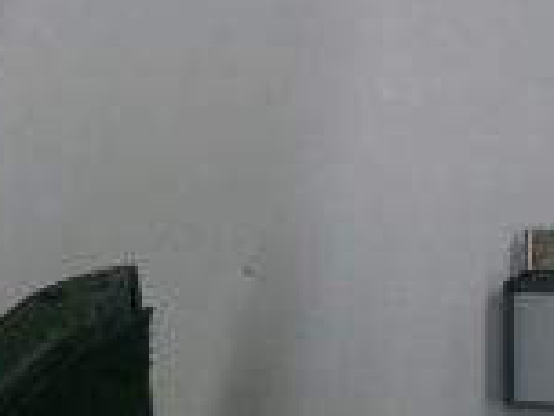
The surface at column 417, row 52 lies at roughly 133mm from the camera.
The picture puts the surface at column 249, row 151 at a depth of 132mm.
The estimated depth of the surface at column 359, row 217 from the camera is 126mm.
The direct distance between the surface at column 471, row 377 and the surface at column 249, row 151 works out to 51mm.
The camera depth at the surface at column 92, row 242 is 131mm.
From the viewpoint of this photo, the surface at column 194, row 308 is 126mm away.
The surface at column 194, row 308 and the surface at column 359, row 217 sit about 29mm from each other.
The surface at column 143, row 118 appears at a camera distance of 136mm.
